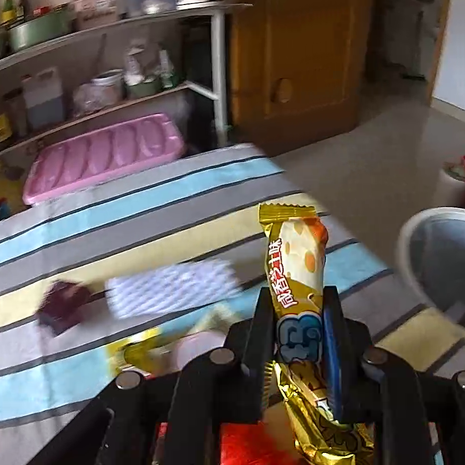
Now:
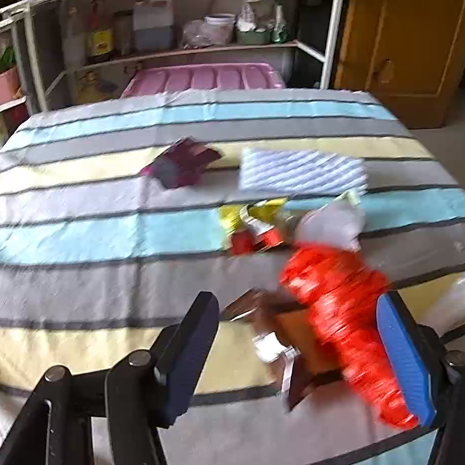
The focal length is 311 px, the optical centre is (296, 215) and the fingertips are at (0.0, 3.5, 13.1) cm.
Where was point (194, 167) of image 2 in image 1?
[73, 309]
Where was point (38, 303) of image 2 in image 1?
out of view
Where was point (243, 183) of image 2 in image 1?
[120, 314]
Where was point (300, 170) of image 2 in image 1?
[167, 291]
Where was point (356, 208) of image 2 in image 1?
[225, 324]
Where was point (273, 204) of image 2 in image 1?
[148, 338]
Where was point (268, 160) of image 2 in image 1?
[136, 288]
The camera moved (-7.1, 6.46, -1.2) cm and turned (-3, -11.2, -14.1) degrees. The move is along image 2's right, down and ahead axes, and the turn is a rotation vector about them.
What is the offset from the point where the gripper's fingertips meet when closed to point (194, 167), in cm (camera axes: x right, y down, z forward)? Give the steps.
Same point in image 1: (73, 309)
Lens distortion: too large to triangulate
Depth by eye ≈ 24.1 cm
Right of the camera ≈ -8.2 cm
Down from the camera ≈ -3.9 cm
Offset = (right, down, depth) − fingertips = (-8.2, -3.9, 24.1) − (0.0, 3.5, 13.1) = (-8.2, -7.4, 11.0) cm
Is that point where the fingertips would close? no
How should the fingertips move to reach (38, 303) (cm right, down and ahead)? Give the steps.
Same point in image 1: out of view, so can't triangulate
Depth by eye ≈ 15.8 cm
Right of the camera ≈ -18.4 cm
Down from the camera ≈ 6.3 cm
Offset = (right, down, depth) − fingertips = (-18.4, 6.3, 15.8) − (0.0, 3.5, 13.1) = (-18.4, 2.8, 2.7) cm
Is that point where the fingertips would close? no
